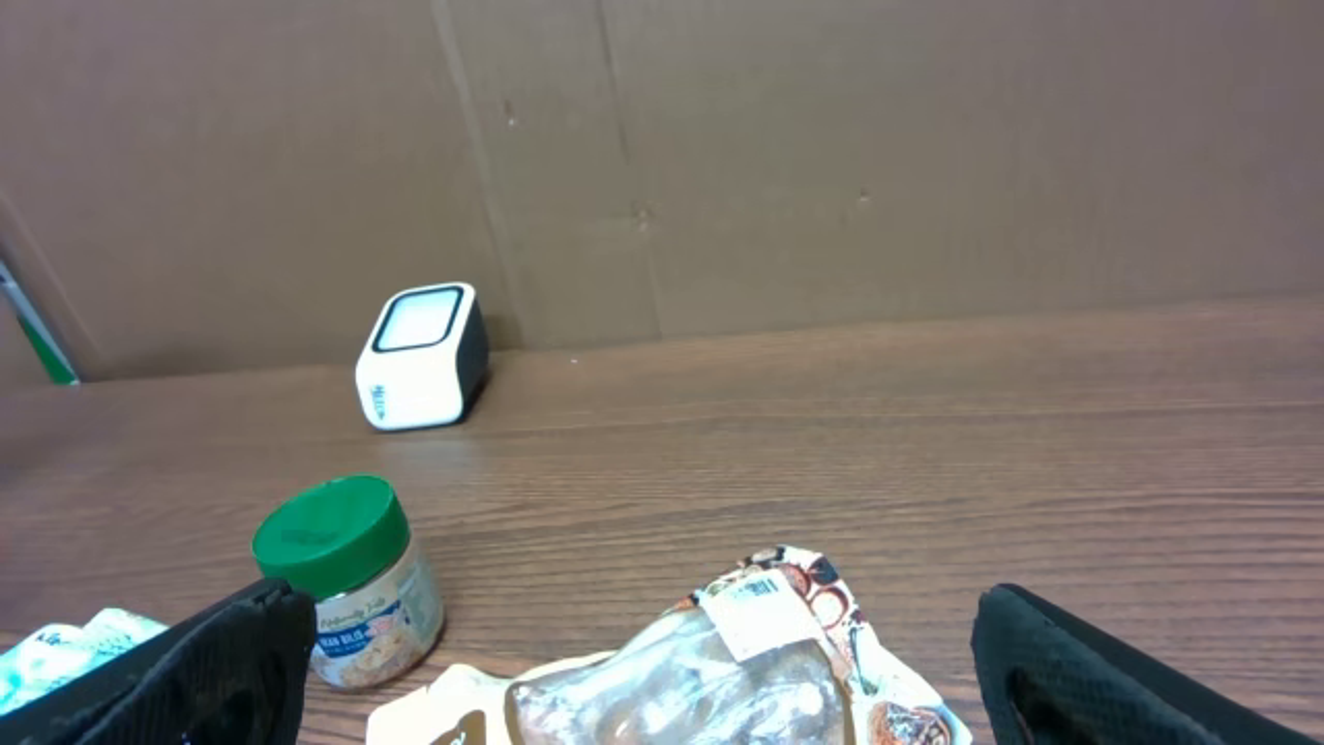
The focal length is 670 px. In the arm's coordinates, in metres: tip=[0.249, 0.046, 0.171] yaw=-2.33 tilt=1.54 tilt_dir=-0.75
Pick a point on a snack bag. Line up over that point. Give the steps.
Snack bag: at (760, 665)
Spot straight below the gripper: below the picture
Gap right in the picture ≈ 0.015 m
Gap up in the picture ≈ 0.113 m
Picture right, in the arm's axes = (cos(yaw), sin(yaw)) = (cos(-2.33), sin(-2.33)) = (-0.688, -0.725)
Picture up, in the arm's axes = (-sin(yaw), cos(yaw)) = (0.725, -0.688)
Move = gap right · picture right + gap up · picture up = 0.015 · (-0.688, -0.725) + 0.113 · (0.725, -0.688) = (0.072, -0.089) m
Goal = tip + move = (0.249, 0.046) + (0.072, -0.089) = (0.321, -0.043) m
Distance to move = √(0.072² + (-0.089)²) = 0.114 m
Lined up already (within 0.02 m)? 0.114 ≥ 0.02, so no
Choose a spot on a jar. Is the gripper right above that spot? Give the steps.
Jar: at (334, 545)
Spot straight below the gripper: below the picture
Gap right in the picture ≈ -0.163 m
Gap up in the picture ≈ 0.159 m
Picture right, in the arm's axes = (cos(yaw), sin(yaw)) = (cos(-2.33), sin(-2.33)) = (-0.688, -0.725)
Picture up, in the arm's axes = (-sin(yaw), cos(yaw)) = (0.725, -0.688)
Move = gap right · picture right + gap up · picture up = -0.163 · (-0.688, -0.725) + 0.159 · (0.725, -0.688) = (0.227, 0.009) m
Goal = tip + move = (0.249, 0.046) + (0.227, 0.009) = (0.476, 0.055) m
Distance to move = √(0.227² + 0.009²) = 0.227 m
Lined up (within 0.02 m)? 0.227 ≥ 0.02, so no
